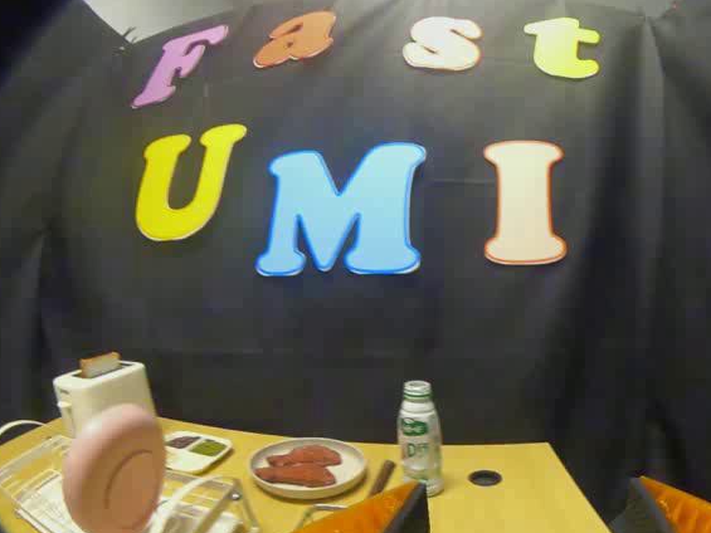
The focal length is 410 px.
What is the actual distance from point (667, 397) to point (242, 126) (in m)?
1.208

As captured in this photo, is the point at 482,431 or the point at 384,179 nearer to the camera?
the point at 482,431

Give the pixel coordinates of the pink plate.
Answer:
(115, 473)

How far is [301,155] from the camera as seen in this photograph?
2.987ft

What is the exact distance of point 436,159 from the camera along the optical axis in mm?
851

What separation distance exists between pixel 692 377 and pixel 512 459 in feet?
1.301

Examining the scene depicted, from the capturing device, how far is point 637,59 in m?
0.762

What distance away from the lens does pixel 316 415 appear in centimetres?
80.5

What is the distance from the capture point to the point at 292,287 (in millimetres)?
860

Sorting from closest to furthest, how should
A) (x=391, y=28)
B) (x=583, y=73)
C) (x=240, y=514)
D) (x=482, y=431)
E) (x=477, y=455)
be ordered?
(x=240, y=514)
(x=477, y=455)
(x=482, y=431)
(x=583, y=73)
(x=391, y=28)

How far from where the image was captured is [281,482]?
1.865ft

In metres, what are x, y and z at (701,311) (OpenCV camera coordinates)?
(0.622, 0.079, 0.555)

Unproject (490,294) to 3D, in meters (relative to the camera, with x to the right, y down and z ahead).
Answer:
(0.263, 0.063, 0.777)

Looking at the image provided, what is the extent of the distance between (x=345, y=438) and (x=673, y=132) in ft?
3.437

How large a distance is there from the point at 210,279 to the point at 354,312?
13.75 inches

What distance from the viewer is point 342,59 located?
37.44 inches

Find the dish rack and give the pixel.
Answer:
[49, 503]

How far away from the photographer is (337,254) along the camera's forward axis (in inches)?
33.55

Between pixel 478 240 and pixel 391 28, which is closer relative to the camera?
pixel 478 240
